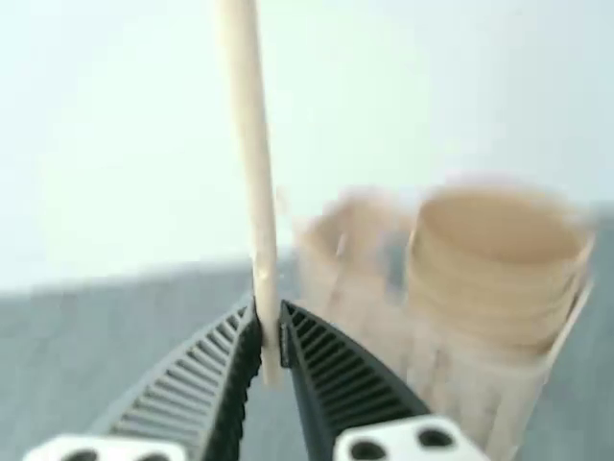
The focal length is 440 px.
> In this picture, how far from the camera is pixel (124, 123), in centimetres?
Depth: 39.9 cm.
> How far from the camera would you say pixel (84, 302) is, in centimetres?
Looks like 43.3 cm.
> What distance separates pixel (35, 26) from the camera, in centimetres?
It's roughly 33.9 cm from the lens.
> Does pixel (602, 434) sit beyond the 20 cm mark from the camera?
Yep
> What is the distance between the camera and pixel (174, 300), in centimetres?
Depth: 43.6 cm.
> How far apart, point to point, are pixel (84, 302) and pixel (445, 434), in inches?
I get 17.0 in.
